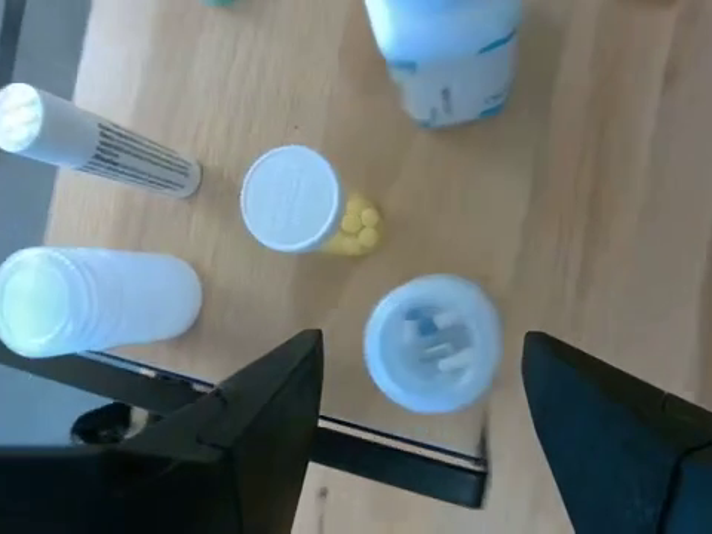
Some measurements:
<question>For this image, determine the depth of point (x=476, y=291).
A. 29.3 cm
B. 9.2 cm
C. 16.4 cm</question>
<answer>C</answer>
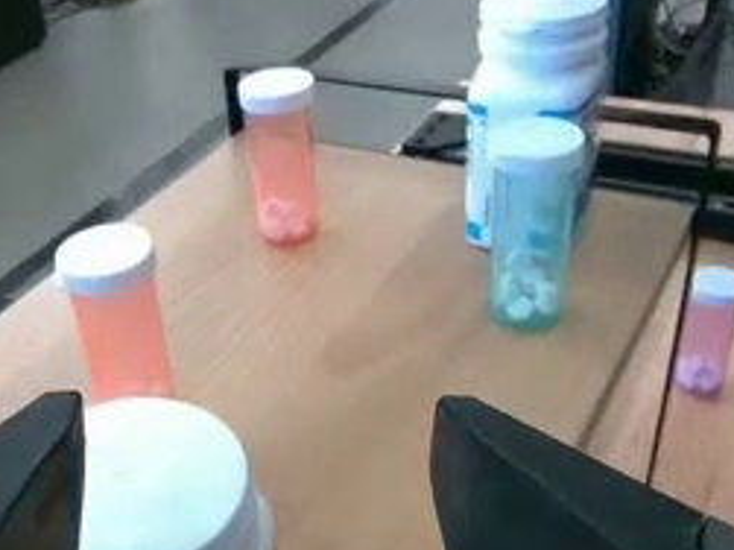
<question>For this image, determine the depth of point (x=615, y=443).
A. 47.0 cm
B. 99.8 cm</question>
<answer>A</answer>
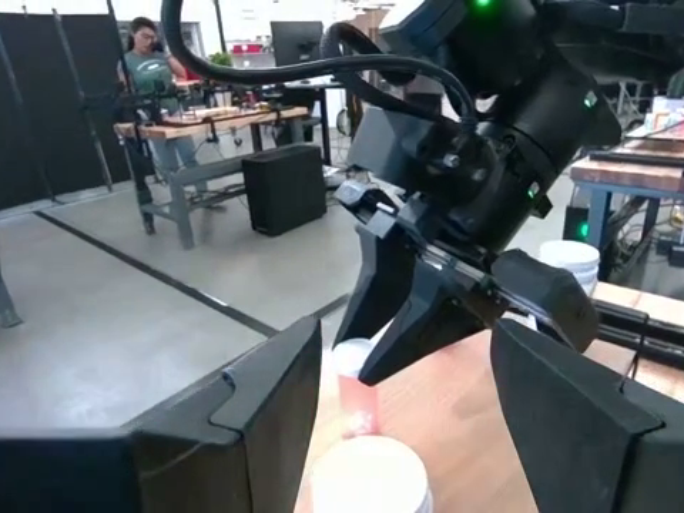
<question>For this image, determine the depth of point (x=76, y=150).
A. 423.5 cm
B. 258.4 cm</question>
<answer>A</answer>
